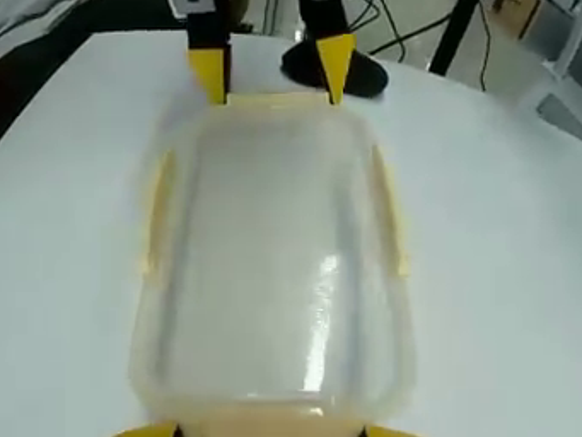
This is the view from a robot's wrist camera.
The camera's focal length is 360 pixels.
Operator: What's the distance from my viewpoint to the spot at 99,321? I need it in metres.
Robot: 0.167 metres.
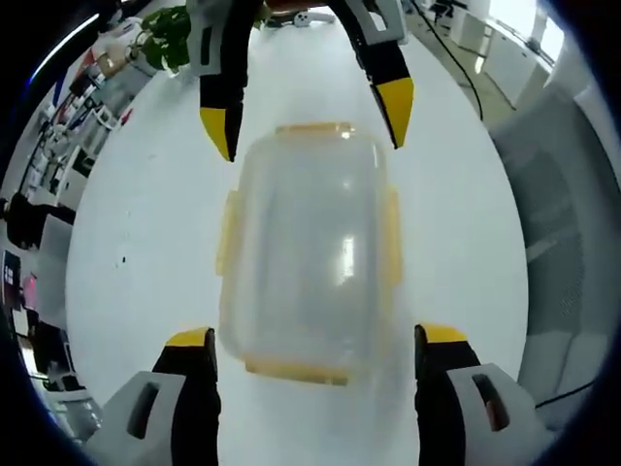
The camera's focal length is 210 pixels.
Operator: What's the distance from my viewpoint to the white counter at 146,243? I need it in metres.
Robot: 0.237 metres.
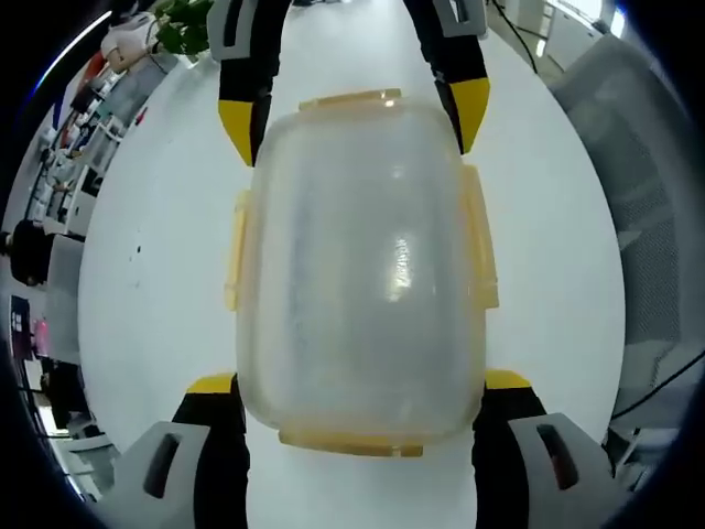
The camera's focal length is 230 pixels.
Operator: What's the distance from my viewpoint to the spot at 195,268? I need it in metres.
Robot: 0.198 metres.
